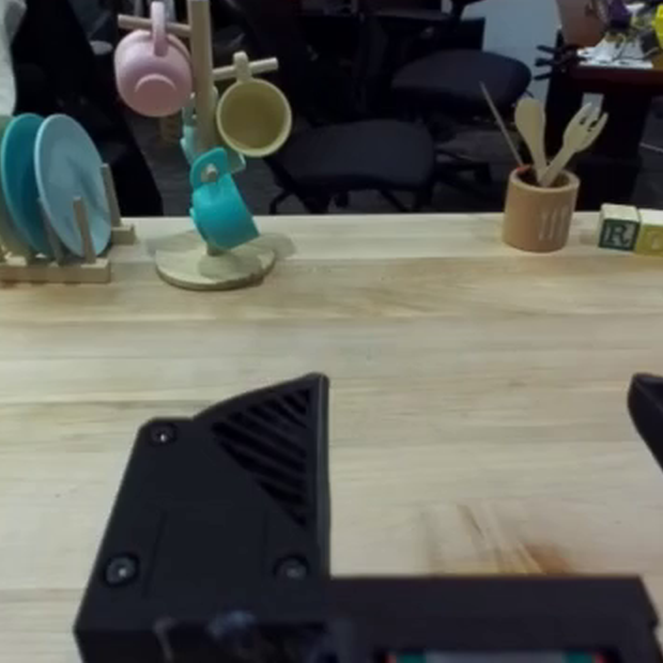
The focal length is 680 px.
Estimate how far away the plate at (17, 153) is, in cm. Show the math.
Real size ≈ 9.8 cm
Edges: (19, 115), (28, 244)
Size in the image = √((28 - 19)² + (244 - 115)²) = 129 px
Depth = focal length · real size / size in the image = 680 · 9.8 / 129 = 51.7 cm
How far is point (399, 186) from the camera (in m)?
1.841
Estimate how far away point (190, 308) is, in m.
0.536
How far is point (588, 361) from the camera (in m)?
0.480
